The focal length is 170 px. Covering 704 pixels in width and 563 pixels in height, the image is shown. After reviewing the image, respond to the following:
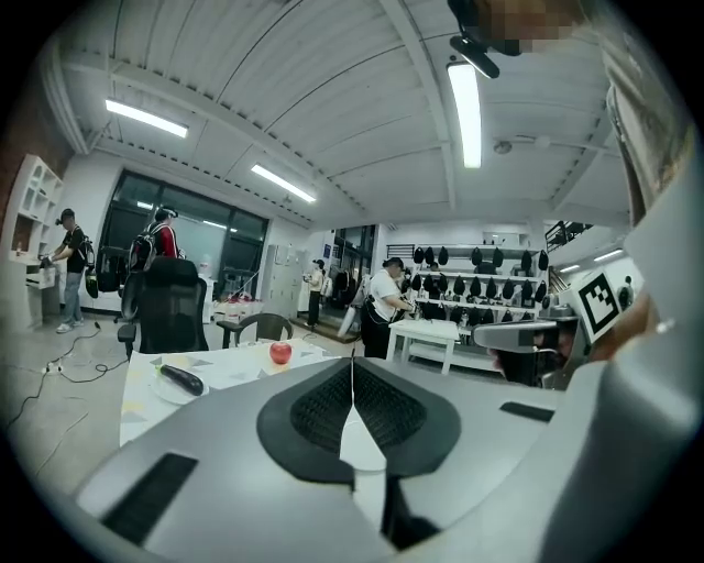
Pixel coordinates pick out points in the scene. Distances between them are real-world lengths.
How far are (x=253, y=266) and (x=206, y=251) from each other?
3.917ft

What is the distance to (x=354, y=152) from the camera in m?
1.988

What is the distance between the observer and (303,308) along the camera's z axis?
4.334 meters

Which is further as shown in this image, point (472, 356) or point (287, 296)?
point (287, 296)

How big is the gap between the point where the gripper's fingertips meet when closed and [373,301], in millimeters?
1814

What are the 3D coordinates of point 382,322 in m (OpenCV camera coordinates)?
(0.362, 0.510, 1.818)

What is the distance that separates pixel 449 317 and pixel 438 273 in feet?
2.186

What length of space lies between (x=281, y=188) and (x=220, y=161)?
4.219 ft

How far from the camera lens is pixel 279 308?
147.40 inches

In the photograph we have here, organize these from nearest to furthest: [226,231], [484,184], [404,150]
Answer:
[404,150]
[484,184]
[226,231]

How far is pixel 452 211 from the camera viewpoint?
280.8 centimetres

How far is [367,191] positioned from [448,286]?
224.4 cm

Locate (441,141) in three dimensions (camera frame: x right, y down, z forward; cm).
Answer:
(97.8, -146.4, 134.0)

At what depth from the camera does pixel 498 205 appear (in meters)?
2.305

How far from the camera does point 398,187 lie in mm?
2695

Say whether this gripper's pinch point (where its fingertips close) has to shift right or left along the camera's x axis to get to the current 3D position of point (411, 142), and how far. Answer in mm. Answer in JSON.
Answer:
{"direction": "right", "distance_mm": 766}

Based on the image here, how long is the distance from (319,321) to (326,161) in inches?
129.97

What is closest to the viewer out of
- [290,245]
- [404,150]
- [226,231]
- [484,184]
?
[404,150]

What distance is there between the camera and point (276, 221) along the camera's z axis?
3966 mm

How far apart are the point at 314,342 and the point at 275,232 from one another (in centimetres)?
288.0

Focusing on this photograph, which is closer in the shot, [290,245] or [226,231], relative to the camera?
[226,231]

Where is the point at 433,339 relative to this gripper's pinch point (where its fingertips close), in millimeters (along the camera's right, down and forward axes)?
(690, 460, 1140)

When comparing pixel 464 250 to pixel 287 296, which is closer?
pixel 464 250

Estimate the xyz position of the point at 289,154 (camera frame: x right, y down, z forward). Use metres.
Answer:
(-0.868, -1.781, 1.989)

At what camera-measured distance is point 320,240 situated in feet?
17.543

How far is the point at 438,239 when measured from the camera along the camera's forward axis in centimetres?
682.3

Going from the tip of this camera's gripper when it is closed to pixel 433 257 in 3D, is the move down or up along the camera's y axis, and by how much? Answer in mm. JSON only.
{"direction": "up", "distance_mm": 364}
